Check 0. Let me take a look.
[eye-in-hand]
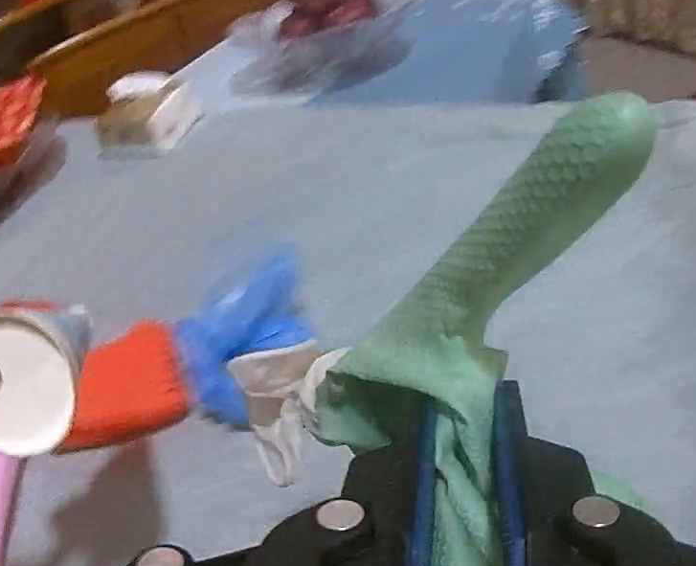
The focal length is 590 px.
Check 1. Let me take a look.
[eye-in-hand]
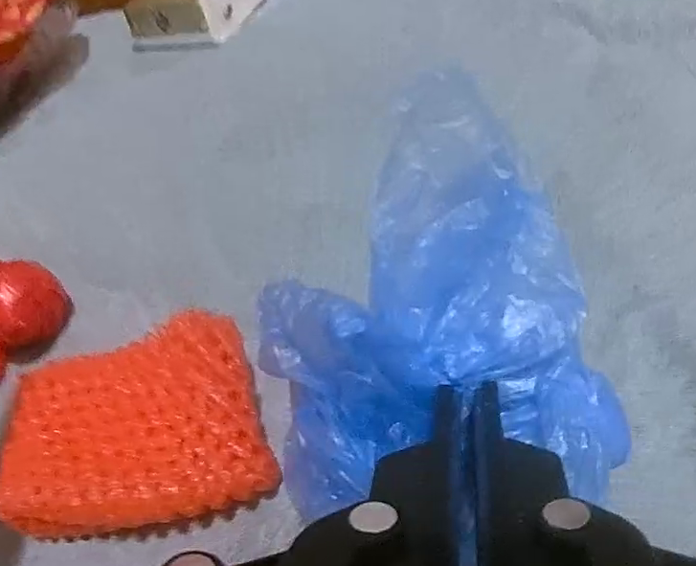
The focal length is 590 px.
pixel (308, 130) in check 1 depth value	0.340 metres
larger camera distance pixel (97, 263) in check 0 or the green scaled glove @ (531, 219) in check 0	pixel (97, 263) in check 0
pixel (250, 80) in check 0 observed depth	0.840 metres
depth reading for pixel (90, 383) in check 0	0.357 metres
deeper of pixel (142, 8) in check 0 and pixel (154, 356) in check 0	pixel (142, 8) in check 0
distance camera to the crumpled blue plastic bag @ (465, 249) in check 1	0.127 metres
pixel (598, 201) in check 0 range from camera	0.085 metres
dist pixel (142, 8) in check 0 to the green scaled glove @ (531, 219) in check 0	1.474 metres
